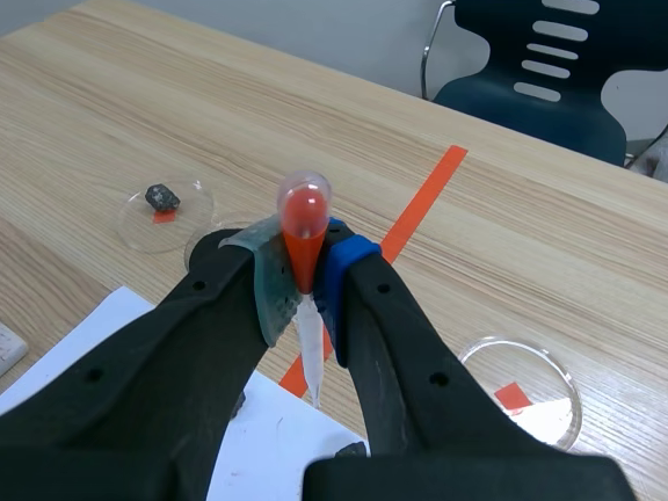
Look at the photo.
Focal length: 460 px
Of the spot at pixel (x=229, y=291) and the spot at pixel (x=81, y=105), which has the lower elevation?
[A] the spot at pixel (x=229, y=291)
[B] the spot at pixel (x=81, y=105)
B

